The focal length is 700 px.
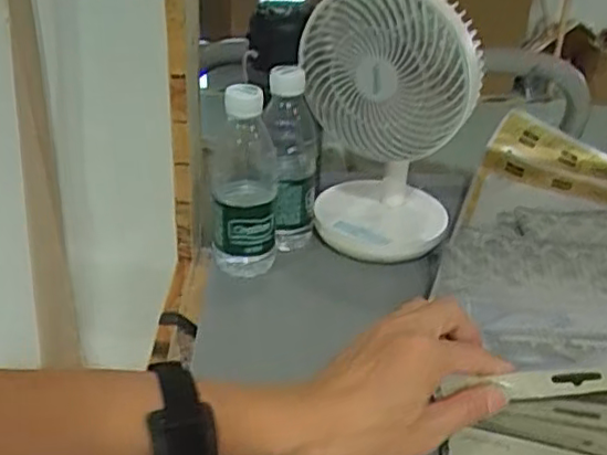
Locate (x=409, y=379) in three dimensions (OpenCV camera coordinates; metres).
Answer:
(0.063, 0.090, 0.417)

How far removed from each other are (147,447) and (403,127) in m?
0.364

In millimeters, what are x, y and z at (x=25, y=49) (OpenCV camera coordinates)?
(-252, -162, 628)

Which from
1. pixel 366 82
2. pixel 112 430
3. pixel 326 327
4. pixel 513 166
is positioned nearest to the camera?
pixel 112 430

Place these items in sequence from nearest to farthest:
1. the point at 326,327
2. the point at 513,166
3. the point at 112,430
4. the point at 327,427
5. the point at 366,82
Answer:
the point at 112,430
the point at 327,427
the point at 366,82
the point at 326,327
the point at 513,166

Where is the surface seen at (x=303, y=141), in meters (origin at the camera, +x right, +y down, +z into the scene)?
(0.000, -0.080, 0.657)

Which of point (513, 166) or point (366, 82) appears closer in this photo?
point (366, 82)

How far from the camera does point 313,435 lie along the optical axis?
1.302ft

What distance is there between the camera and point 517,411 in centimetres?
47.0

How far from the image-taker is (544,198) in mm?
765

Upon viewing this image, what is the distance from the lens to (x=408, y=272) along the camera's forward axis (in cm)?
69.0

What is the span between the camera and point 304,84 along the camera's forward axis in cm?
64.3

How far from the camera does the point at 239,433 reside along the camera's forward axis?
385mm

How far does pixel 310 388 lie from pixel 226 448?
6.6cm

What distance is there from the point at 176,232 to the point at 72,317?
175mm

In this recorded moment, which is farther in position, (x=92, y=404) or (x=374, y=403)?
(x=374, y=403)

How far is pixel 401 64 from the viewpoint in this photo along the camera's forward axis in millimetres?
617

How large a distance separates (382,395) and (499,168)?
1.499 ft

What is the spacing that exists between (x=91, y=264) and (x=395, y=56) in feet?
1.253

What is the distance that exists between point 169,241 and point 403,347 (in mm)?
327

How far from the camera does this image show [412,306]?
0.455 m

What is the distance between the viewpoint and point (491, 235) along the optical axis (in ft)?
2.199

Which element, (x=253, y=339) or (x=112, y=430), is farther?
(x=253, y=339)
